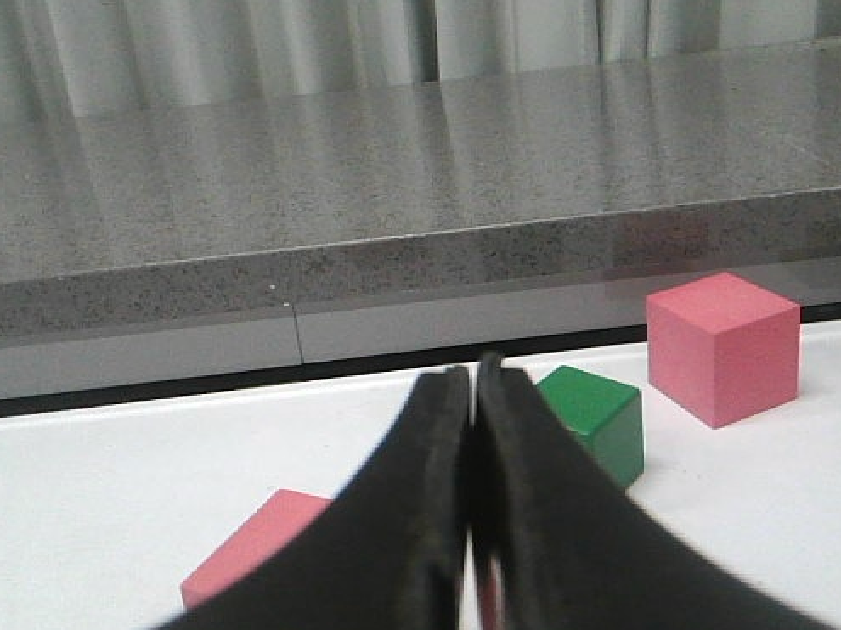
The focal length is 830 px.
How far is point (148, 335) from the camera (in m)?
0.554
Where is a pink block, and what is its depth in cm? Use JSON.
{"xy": [724, 335], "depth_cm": 44.9}
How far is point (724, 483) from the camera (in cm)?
42.1
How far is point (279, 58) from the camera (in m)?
1.144
